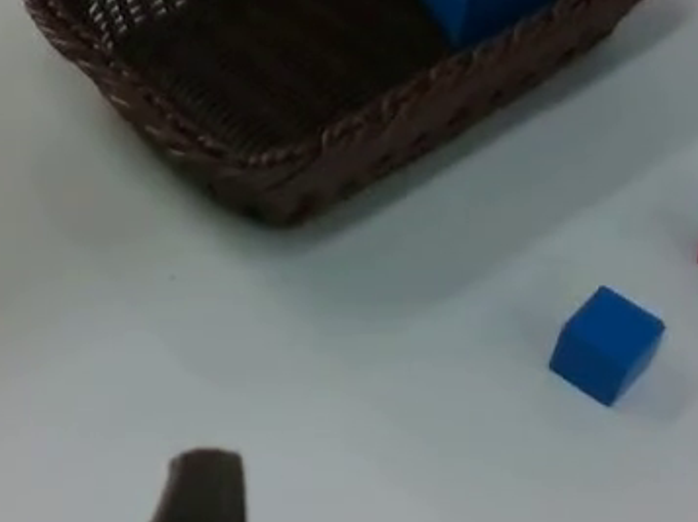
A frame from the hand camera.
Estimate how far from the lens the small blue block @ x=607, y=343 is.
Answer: roughly 0.450 m
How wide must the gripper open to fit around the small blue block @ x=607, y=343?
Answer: roughly 0.033 m
